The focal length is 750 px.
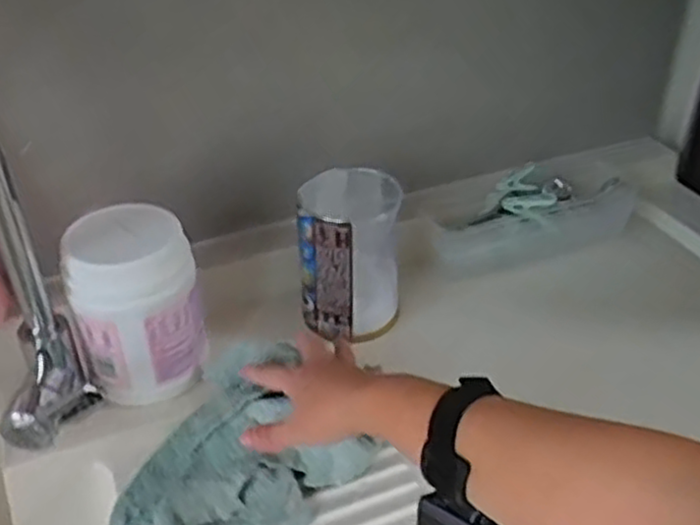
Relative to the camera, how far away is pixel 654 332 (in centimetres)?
75.0

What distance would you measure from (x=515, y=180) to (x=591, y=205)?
3.63 inches

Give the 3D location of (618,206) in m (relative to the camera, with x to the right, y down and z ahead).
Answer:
(0.315, -0.065, 0.880)

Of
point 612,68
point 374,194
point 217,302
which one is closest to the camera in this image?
point 374,194

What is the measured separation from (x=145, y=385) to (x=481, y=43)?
719 millimetres

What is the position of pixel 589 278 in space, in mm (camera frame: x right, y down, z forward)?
(256, 17, 802)

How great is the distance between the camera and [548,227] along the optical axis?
82.0 cm

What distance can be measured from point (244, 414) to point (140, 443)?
116 millimetres

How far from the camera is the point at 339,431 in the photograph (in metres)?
0.502

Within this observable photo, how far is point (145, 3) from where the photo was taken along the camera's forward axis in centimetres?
75.2

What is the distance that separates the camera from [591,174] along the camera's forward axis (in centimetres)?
94.1

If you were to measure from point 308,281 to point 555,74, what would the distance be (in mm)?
571

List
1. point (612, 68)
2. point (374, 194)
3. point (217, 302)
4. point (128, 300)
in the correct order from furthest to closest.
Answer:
point (612, 68), point (217, 302), point (374, 194), point (128, 300)

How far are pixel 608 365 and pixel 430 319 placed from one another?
7.28 inches

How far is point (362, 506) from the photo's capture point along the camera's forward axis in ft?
1.905

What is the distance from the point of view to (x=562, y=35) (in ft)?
3.370

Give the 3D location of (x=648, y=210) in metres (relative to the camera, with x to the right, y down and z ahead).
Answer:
(0.364, -0.063, 0.917)

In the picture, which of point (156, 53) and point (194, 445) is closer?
point (194, 445)

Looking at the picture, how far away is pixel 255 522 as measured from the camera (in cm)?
57.0

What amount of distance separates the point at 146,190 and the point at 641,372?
1.858 feet

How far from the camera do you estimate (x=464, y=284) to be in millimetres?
790

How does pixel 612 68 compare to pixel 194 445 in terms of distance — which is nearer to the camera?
pixel 194 445

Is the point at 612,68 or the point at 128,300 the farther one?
the point at 612,68
